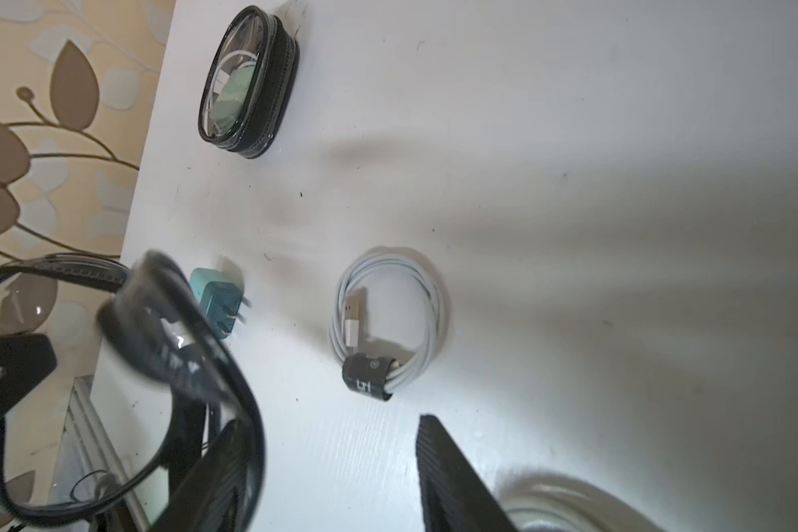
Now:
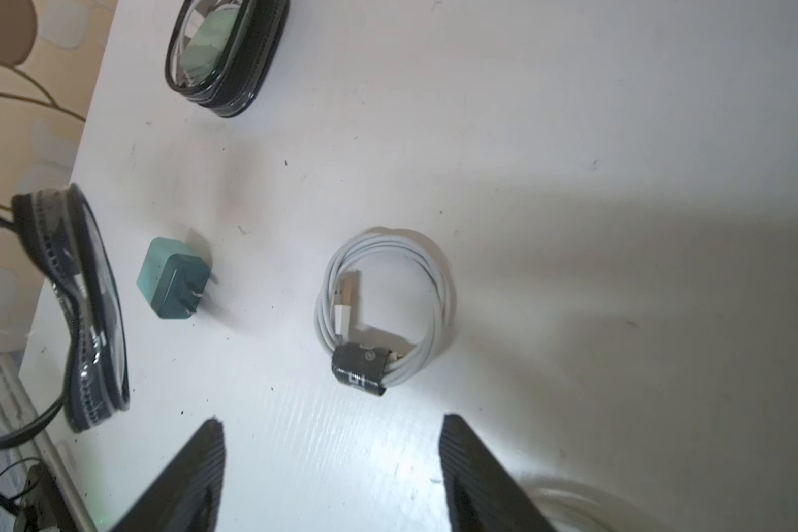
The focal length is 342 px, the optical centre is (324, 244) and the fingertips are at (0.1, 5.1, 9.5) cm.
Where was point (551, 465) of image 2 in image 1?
[543, 462]
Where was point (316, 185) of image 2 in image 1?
[326, 212]
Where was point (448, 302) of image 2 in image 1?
[442, 311]
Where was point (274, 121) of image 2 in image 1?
[291, 158]
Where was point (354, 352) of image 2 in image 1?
[360, 362]
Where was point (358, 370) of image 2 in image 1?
[364, 378]
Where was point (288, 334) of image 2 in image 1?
[309, 348]
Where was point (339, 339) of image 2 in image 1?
[349, 351]
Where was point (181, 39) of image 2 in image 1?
[210, 96]
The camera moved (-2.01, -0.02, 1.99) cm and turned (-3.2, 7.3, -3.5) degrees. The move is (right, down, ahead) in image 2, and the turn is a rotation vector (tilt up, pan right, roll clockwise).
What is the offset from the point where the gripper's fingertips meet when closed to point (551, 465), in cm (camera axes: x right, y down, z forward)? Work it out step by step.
Match in image 1: (543, 462)
Lens distortion: small
With the camera's turn undone = (543, 462) rotated by (3.2, -7.3, 3.5) degrees = (469, 433)
Parallax in x = 469 - 551 = -82 px
Pixels from centre = 469 - 324 = 145 px
Depth = (focal length · move right - pixels from centre · move ahead) / parallax = (342 · (-2.01) - 145 · 1.99) / (-82) = (-687.42 - 288.55) / (-82) = -975.97 / (-82) = 11.9 cm
Right of the camera ≈ 7.9 cm
Down from the camera ≈ 7.2 cm
From the fingertips = (right, down, depth) - fingertips = (7.9, 7.2, 11.9) - (0.1, 5.1, 9.5) = (7.8, 2.1, 2.4) cm
Between the fingers? no
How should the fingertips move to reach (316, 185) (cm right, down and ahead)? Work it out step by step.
Match in image 1: (326, 212)
Lens distortion: small
With the camera's turn undone = (326, 212) rotated by (3.2, -7.3, 3.5) degrees = (285, 191)
Parallax in x = 285 - 316 = -31 px
Pixels from centre = 285 - 324 = -39 px
Depth = (focal length · move right - pixels from centre · move ahead) / parallax = (342 · (-2.01) - (-39) · 1.99) / (-31) = (-687.42 - (-77.61)) / (-31) = -609.81 / (-31) = 19.7 cm
Right of the camera ≈ -0.5 cm
Down from the camera ≈ -3.1 cm
From the fingertips = (right, down, depth) - fingertips = (-0.5, -3.1, 19.7) - (0.1, 5.1, 9.5) = (-0.6, -8.2, 10.2) cm
Between the fingers? no
